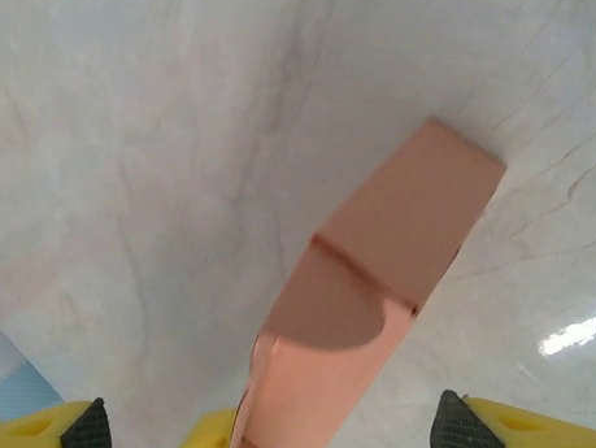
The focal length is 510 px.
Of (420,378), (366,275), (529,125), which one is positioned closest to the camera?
(366,275)

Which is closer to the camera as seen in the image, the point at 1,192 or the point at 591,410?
the point at 591,410

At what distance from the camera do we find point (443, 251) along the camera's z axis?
170 millimetres

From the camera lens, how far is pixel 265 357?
146mm

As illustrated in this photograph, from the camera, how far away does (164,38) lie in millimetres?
295

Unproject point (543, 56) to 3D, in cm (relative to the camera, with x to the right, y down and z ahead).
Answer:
(9.1, -6.2, 19.6)

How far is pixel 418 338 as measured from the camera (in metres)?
0.301

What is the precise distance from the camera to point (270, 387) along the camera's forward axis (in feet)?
0.695

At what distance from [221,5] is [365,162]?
0.360 ft

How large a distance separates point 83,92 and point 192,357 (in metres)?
0.251

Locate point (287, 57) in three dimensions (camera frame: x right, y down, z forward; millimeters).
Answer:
(-5, -83, 256)

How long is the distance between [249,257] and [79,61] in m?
0.181

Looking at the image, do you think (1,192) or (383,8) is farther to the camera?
(1,192)

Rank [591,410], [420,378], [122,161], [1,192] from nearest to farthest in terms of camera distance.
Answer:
[591,410], [420,378], [122,161], [1,192]

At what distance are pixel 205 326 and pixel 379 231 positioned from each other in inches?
11.55

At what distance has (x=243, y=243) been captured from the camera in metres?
0.346

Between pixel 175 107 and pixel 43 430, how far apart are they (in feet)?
0.879

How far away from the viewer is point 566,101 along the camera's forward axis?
0.653 feet

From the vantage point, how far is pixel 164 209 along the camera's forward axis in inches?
14.87

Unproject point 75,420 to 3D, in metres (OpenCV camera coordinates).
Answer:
(-0.035, 0.031, 0.077)

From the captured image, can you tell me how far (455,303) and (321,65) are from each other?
0.140 m

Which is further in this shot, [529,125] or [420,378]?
[420,378]

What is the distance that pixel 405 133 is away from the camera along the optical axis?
242 millimetres
